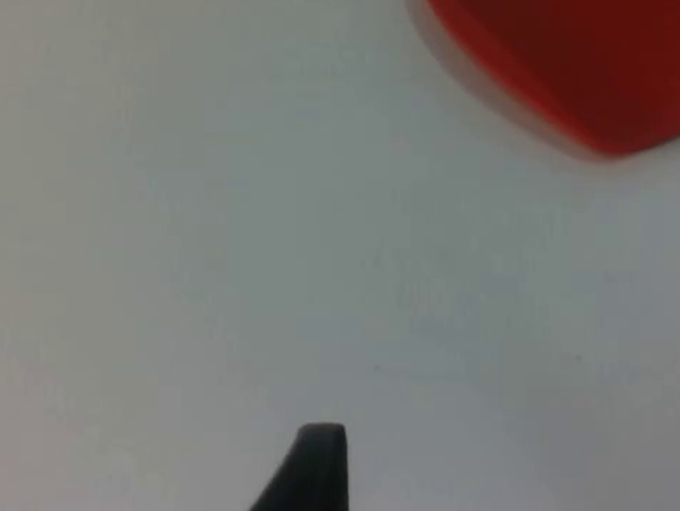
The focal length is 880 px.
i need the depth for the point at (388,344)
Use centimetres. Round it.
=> 47 centimetres
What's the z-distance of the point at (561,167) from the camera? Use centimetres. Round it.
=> 54 centimetres
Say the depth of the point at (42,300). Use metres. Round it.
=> 0.50 metres
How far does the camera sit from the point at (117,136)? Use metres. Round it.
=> 0.58 metres
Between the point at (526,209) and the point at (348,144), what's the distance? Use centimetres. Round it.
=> 12 centimetres
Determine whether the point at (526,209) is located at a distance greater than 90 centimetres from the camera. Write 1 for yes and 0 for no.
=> 0
